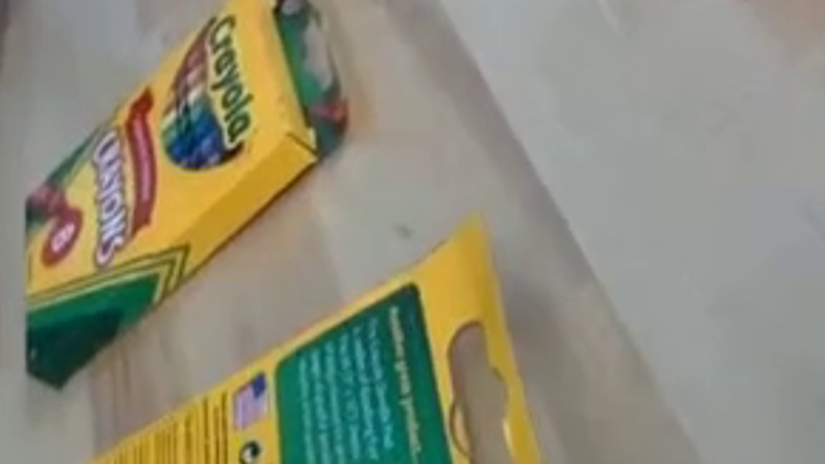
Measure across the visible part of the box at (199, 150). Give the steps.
Real span ≈ 10.9 cm
Endpoints: (26, 318), (323, 32)
Apparent span = √((323 - 26)² + (318 - 32)²) = 412 px
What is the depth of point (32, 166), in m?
0.31
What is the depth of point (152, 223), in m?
0.22
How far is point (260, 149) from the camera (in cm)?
20.7
